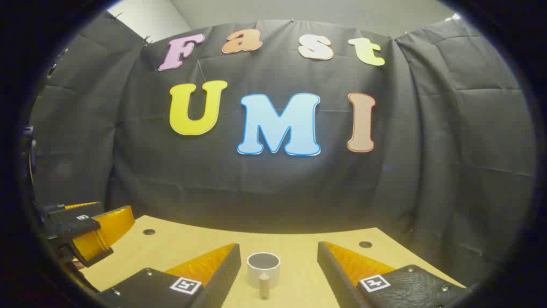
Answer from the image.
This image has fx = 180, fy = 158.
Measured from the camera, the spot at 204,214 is 71.1 centimetres away.
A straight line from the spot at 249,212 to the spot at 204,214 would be 21.7 centimetres long.
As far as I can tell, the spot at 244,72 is 75.9 centimetres from the camera.
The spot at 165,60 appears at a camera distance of 76.6 centimetres.
